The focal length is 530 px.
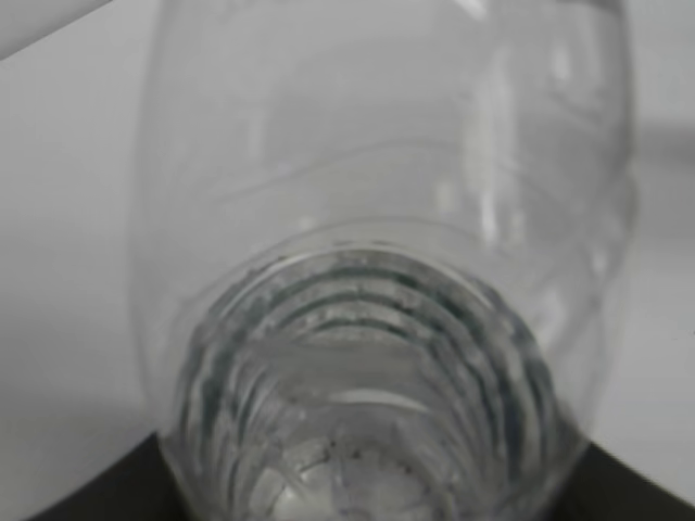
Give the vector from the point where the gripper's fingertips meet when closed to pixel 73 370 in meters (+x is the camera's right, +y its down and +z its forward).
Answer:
(-0.098, 0.013, 0.067)

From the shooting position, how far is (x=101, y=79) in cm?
35.0

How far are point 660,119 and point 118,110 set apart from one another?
1.039ft

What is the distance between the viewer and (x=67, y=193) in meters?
0.264

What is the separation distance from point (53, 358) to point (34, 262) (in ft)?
0.185

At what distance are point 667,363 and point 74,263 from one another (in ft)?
0.766

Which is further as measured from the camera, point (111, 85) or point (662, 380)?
point (111, 85)

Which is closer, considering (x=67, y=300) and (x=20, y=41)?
(x=67, y=300)

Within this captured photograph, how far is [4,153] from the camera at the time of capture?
0.284m

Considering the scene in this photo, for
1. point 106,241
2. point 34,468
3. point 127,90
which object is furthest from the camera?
point 127,90

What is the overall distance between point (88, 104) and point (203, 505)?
305 mm

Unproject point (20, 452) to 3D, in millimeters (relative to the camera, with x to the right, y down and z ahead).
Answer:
(-101, 64, 165)

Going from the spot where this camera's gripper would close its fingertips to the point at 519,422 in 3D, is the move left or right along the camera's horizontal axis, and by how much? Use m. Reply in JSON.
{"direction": "right", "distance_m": 0.027}

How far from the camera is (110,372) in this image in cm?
18.9

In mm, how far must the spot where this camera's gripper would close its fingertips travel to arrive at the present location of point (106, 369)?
112

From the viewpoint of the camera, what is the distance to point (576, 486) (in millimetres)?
72

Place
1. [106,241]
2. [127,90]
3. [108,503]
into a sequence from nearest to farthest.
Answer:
[108,503] < [106,241] < [127,90]

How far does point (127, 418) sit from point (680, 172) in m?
0.275

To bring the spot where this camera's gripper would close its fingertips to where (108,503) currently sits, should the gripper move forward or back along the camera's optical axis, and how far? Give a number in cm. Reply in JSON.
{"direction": "back", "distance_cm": 5.1}

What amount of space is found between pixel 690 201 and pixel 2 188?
1.082 ft

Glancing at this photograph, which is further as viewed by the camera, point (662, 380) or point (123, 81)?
point (123, 81)

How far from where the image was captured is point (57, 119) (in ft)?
1.029

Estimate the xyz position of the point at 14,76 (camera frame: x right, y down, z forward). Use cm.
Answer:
(-21.7, -10.8, 35.1)

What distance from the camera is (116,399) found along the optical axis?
0.180 m

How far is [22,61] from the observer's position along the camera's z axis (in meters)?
0.369

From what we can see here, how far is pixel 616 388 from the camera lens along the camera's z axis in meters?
0.182

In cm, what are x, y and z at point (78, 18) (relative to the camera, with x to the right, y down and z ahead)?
(-21.4, -17.8, 42.9)
